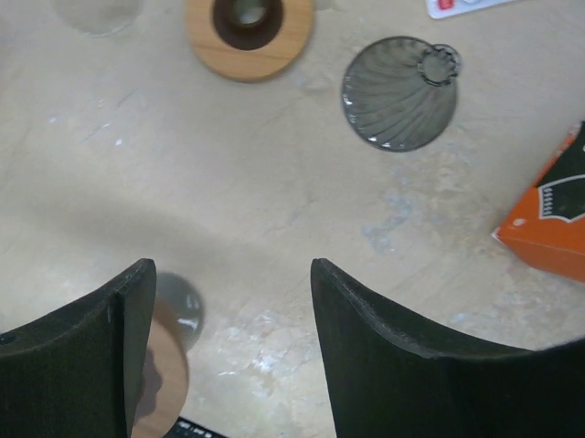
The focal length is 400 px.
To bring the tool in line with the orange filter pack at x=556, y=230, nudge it right.
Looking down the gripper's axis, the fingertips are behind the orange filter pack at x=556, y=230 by 11.3 cm.
